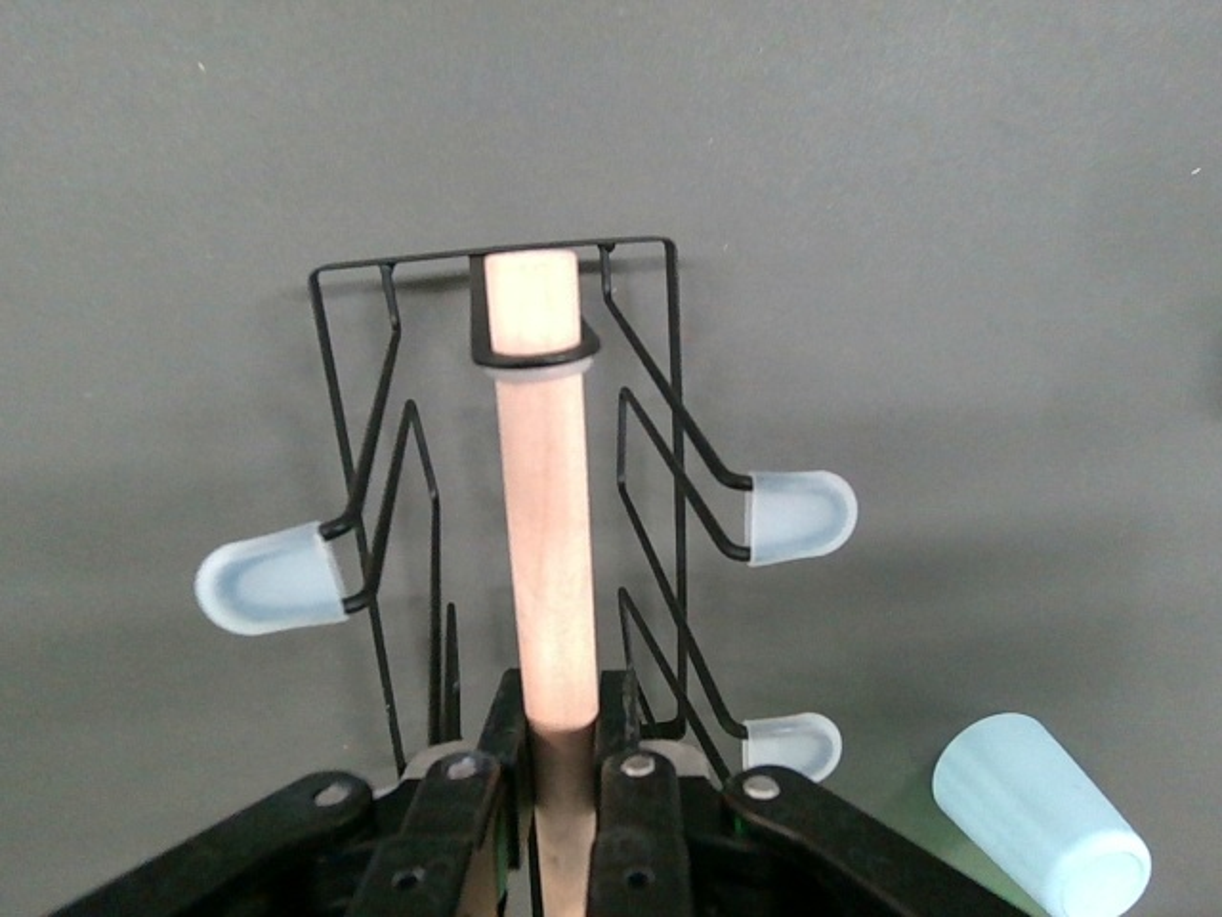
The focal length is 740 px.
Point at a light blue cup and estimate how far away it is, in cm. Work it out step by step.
Position in the image: (1012, 788)
Edges: (999, 866), (1087, 778)
Size in the image = √((1087 − 999)² + (866 − 778)²) = 124 px
True size ≈ 6.1 cm
Depth = focal length × true size / size in the image = 740 × 6.1 / 124 = 36.4 cm
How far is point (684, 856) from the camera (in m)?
0.091
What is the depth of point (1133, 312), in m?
0.359
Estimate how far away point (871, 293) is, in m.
0.334
